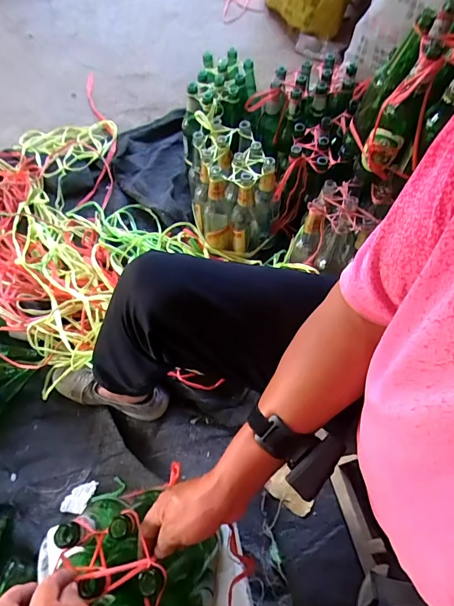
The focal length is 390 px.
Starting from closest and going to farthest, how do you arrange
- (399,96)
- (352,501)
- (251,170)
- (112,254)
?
(399,96) < (352,501) < (251,170) < (112,254)

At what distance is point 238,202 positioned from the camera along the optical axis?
0.844 meters

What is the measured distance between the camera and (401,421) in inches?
11.11

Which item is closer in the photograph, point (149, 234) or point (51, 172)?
point (149, 234)

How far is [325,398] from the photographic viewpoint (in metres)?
0.397

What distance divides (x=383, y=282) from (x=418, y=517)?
0.186 m

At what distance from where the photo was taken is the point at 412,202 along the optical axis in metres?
0.284

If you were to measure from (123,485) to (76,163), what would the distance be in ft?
3.194

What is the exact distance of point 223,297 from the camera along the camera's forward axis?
0.430m

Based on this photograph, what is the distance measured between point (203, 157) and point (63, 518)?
821 millimetres

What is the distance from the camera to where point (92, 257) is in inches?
36.63

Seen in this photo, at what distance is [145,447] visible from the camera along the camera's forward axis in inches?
33.23

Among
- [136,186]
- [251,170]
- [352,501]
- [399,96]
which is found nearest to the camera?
[399,96]

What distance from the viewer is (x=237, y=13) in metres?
1.521

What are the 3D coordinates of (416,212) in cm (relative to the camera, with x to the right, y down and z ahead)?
(13.5, -6.5, 27.6)

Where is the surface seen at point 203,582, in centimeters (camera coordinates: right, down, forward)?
(-3.8, 44.6, 61.8)

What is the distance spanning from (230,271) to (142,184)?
830 millimetres

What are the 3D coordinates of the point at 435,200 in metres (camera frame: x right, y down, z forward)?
(0.136, -0.067, 0.252)

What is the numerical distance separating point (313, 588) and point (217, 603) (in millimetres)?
186

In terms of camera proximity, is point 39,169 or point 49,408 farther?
point 39,169

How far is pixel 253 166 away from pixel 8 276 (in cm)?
66.6

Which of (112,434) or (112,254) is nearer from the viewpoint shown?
(112,434)

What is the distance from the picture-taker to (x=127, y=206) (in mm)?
1133
